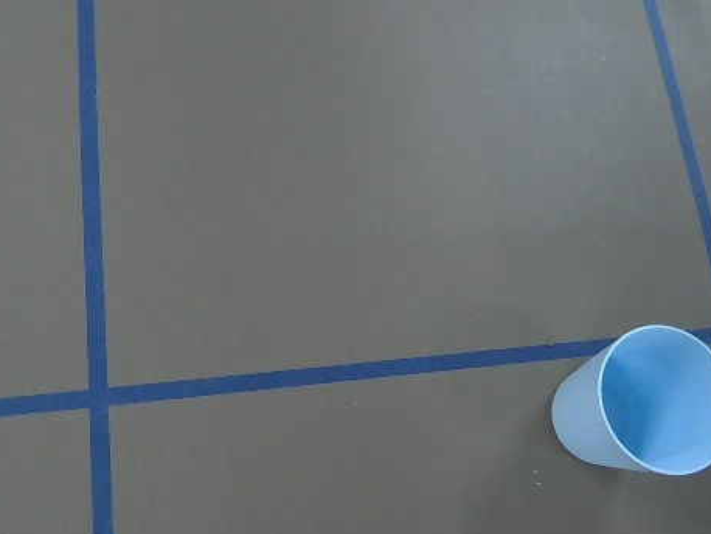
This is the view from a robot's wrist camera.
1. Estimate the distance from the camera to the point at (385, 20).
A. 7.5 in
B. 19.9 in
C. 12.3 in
B
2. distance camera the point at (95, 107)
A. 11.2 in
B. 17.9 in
B
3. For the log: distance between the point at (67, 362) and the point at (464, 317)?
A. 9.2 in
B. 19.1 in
A
